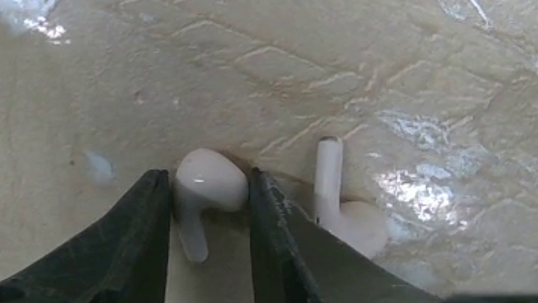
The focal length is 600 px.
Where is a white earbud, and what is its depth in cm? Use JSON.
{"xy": [355, 223], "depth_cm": 14.4}
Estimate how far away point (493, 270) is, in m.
0.150
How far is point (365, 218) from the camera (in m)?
0.145
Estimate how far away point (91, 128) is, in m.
0.154
